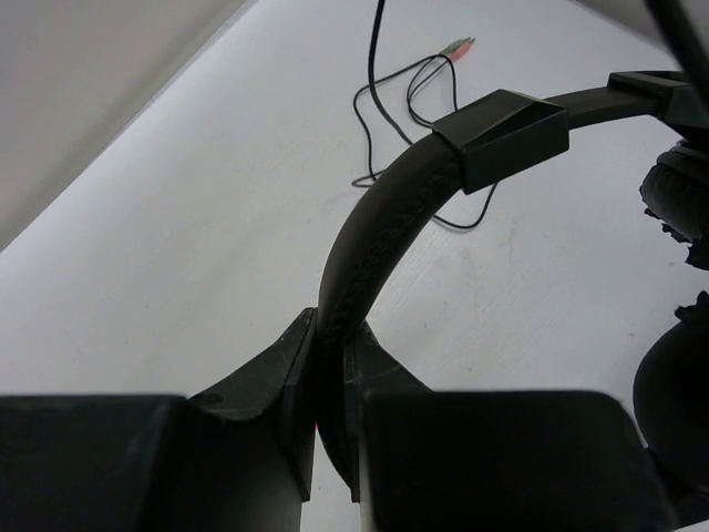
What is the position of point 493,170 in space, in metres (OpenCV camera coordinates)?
(0.031, -0.023, 0.097)

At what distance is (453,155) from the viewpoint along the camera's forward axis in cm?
9.5

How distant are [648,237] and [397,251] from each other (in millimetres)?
475

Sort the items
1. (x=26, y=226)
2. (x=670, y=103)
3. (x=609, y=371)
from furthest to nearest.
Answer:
(x=26, y=226) → (x=609, y=371) → (x=670, y=103)

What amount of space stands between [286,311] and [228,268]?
3.40 inches

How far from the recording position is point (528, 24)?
545 millimetres

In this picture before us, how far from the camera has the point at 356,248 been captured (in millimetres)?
105

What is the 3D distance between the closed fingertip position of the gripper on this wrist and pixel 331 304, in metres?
0.041

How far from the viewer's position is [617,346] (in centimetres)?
44.0

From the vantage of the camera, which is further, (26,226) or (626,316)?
(26,226)

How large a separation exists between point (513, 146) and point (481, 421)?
3.09 inches

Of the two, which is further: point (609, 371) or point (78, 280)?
point (78, 280)

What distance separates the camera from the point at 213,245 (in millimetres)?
508

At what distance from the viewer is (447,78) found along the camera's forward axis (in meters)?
0.537

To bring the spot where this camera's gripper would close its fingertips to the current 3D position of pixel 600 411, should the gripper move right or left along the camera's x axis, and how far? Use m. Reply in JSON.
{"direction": "right", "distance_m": 0.025}

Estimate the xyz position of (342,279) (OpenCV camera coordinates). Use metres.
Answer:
(-0.004, 0.002, 0.107)

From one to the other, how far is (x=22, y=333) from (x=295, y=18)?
20.53 inches

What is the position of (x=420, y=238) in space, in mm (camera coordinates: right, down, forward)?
(71, -38, 488)

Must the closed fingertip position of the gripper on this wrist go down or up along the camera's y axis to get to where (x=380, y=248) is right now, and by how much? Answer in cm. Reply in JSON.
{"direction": "up", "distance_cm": 2.2}

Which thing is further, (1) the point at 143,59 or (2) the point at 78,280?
(1) the point at 143,59

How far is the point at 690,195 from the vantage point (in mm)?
113

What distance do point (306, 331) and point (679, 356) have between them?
145mm

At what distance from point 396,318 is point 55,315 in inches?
15.62

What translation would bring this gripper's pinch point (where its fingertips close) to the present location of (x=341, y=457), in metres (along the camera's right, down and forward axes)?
(0.002, 0.033, -0.034)

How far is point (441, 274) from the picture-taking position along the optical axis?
18.73 inches

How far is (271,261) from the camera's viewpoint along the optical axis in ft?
1.630

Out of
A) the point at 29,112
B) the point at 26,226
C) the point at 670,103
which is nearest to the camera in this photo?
the point at 670,103
